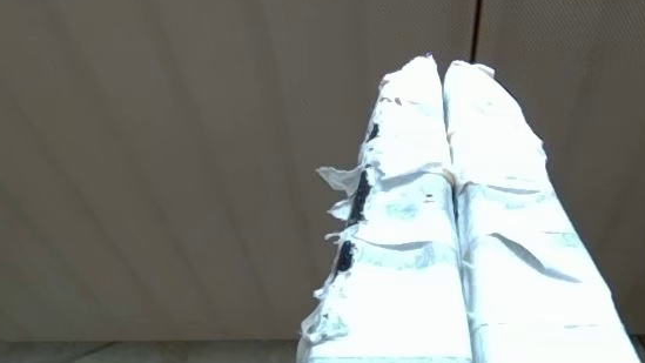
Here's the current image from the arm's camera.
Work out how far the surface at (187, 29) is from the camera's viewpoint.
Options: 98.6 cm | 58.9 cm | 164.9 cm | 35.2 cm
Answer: 35.2 cm
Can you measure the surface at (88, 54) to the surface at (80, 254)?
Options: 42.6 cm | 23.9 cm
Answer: 23.9 cm
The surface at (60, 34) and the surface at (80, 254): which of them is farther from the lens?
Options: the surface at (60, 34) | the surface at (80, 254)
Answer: the surface at (80, 254)
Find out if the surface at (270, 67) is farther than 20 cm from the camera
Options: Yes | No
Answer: Yes
